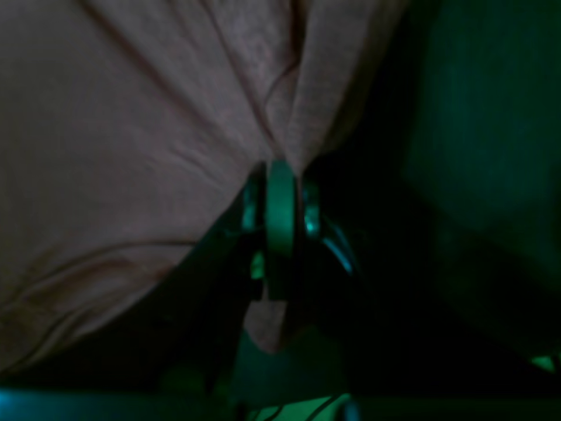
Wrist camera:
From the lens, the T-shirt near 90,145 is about 19.9 cm away.
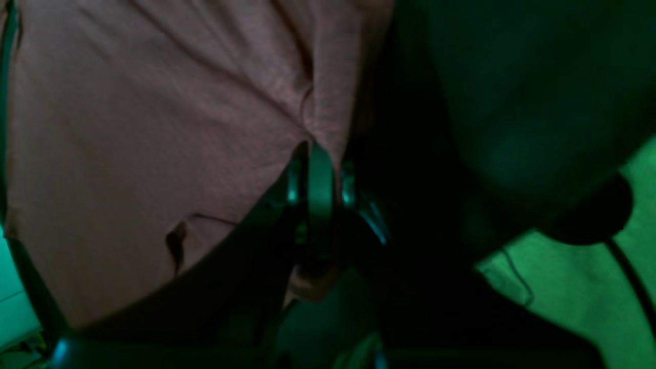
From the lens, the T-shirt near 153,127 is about 20.6 cm away.
